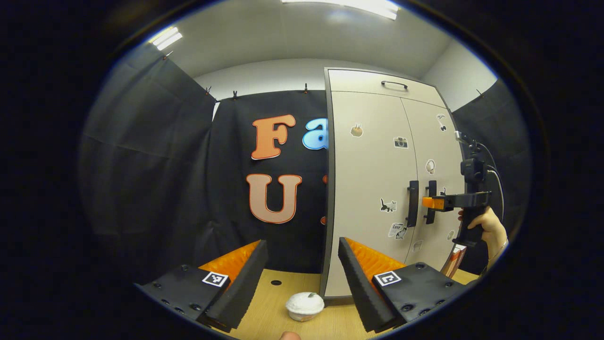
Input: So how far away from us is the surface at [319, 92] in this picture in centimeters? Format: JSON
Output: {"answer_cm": 93.6}
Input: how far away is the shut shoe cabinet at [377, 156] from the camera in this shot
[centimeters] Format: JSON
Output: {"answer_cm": 39.7}
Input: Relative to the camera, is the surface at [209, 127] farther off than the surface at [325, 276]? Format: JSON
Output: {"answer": true}
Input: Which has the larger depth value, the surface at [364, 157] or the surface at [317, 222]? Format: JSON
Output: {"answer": "surface at [317, 222]"}
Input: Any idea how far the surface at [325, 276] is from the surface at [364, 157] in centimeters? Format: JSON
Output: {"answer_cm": 44.7}
